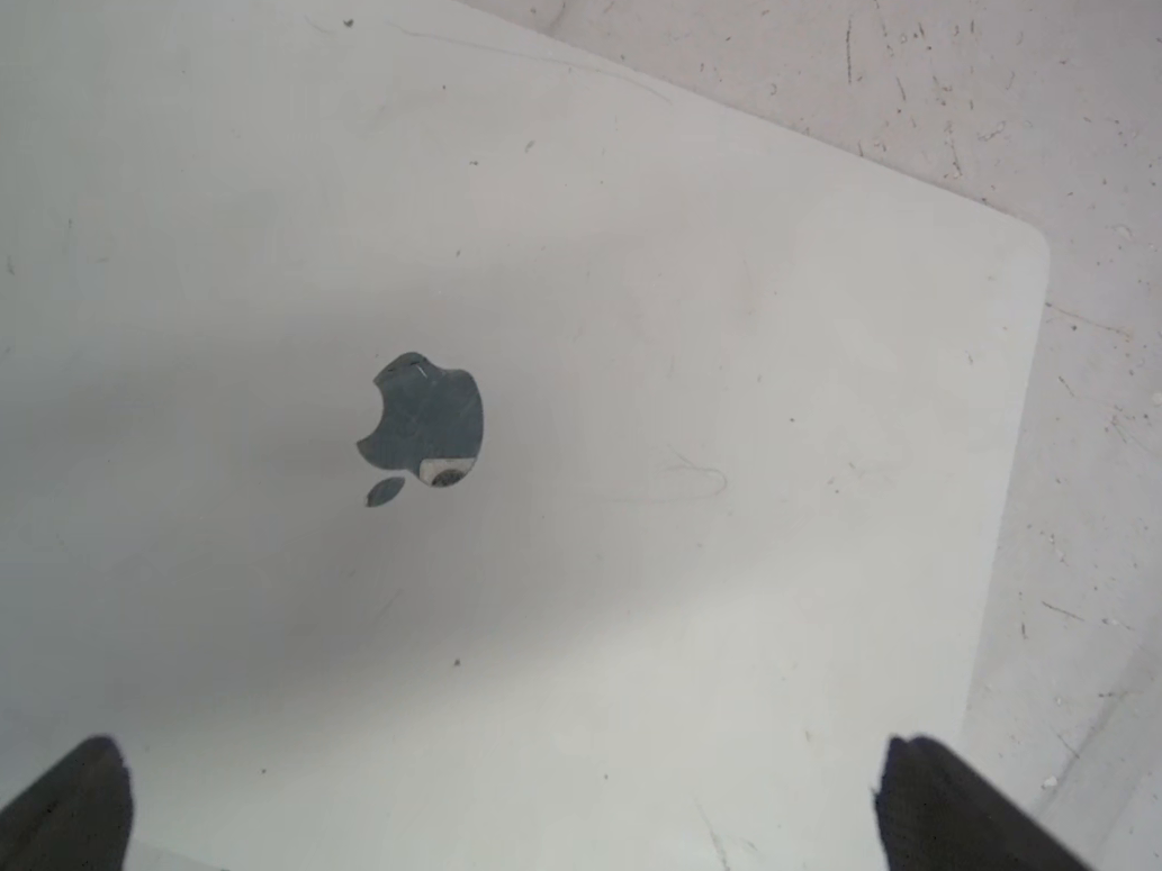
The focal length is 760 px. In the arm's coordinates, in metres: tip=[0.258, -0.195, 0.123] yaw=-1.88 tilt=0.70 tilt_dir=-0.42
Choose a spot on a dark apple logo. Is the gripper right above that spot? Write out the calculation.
Dark apple logo: pixel (428, 435)
Going straight down, the gripper lands at: (485, 666)
Error right in the picture: about -0.015 m
Error up in the picture: about 0.053 m
Picture right, in the arm's axes = (cos(yaw), sin(yaw)) = (cos(-1.88), sin(-1.88)) = (-0.304, -0.953)
Picture up, in the arm's axes = (-sin(yaw), cos(yaw)) = (0.953, -0.304)
Move = error right * picture right + error up * picture up = -0.015 * (-0.304, -0.953) + 0.053 * (0.953, -0.304) = (0.055, -0.002) m
Target = tip + move = (0.258, -0.195) + (0.055, -0.002) = (0.313, -0.197) m
Distance to move = sqrt(0.055^2 + (-0.002)^2) = 0.055 m
Lined up (within 0.02 m)? 0.055 >= 0.02, so no
